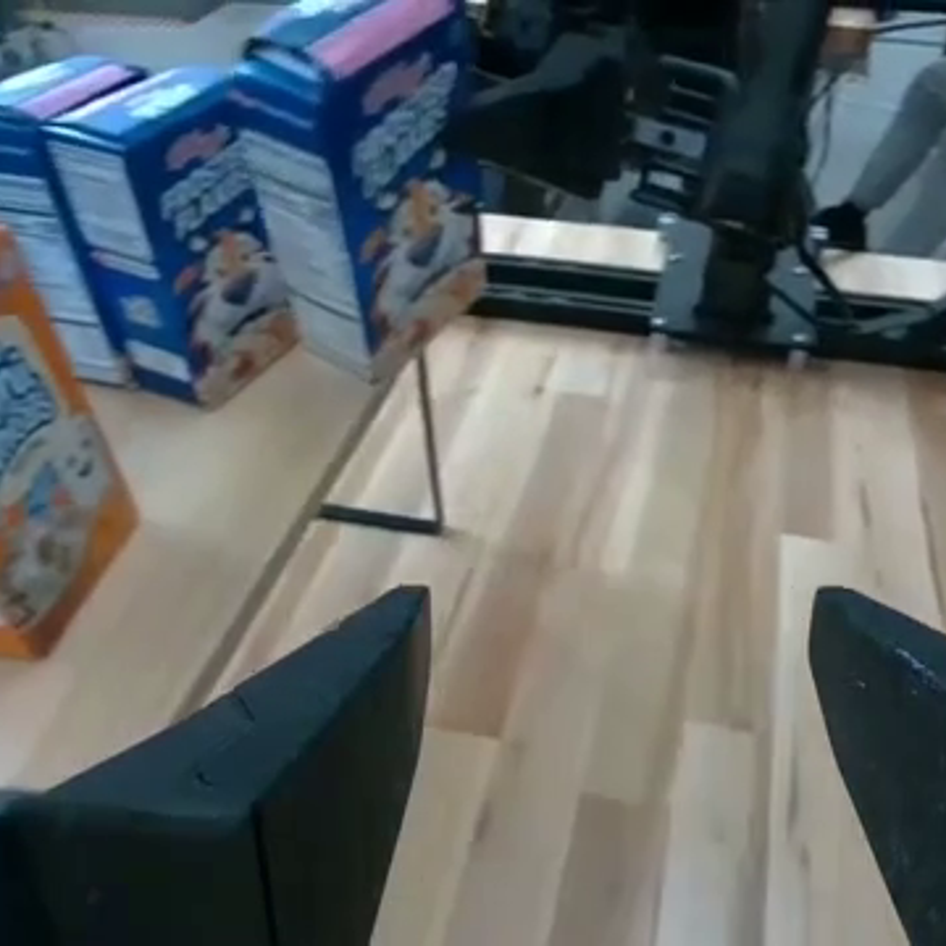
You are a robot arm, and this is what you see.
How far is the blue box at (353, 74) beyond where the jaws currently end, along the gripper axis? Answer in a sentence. The forward offset of the blue box at (353, 74) from the gripper's fingertips along the gripper's pointing direction is 7.0 in.
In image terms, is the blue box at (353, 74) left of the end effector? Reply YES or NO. YES
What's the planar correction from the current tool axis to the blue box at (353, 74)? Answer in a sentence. The sideways and vertical offset from the gripper's axis to the blue box at (353, 74) is 2.8 in left and 3.2 in up.
